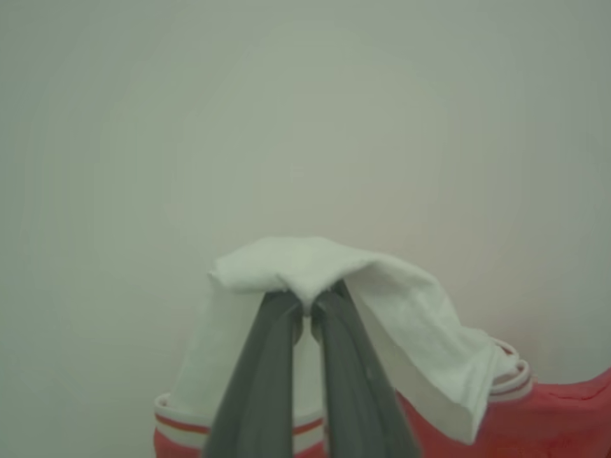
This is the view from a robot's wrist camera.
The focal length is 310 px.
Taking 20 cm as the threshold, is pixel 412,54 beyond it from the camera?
Yep.
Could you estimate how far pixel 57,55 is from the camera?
19.5 cm.
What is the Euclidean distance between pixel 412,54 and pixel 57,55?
29.8 cm.
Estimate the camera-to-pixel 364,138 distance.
30.4 cm.
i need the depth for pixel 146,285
20.6 cm.
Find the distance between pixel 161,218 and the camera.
20.5 cm.
